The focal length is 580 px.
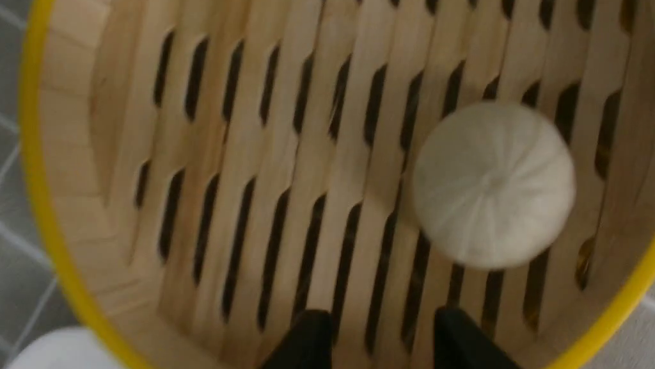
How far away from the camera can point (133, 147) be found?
0.239 metres

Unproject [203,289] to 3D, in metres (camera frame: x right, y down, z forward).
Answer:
(-0.049, 0.041, 0.230)

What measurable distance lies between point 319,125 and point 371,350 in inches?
3.54

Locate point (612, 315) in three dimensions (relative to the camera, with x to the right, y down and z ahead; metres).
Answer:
(0.086, 0.040, 0.172)

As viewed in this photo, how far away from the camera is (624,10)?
8.30 inches

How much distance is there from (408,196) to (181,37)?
11.5 cm

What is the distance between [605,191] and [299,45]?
13.1cm

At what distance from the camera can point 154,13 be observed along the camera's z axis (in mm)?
246

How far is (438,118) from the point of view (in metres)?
0.221

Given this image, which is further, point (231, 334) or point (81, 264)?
point (231, 334)

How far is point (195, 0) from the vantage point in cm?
24.9

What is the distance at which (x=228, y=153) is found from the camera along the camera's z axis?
237mm

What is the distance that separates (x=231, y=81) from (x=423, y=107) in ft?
0.261

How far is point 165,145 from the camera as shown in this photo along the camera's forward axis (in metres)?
0.240

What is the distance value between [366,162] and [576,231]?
0.081 metres

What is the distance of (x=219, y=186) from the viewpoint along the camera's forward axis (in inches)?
9.31

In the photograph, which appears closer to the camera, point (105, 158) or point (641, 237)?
point (641, 237)

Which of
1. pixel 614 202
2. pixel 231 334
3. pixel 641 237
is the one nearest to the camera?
pixel 641 237

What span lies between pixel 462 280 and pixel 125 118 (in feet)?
0.485

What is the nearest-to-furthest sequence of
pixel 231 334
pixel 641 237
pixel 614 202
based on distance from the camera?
pixel 641 237, pixel 614 202, pixel 231 334

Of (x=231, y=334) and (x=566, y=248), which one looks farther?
(x=231, y=334)

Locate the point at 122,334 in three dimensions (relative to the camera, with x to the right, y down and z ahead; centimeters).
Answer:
(-6.9, 5.0, 19.8)

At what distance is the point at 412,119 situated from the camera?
0.226 m
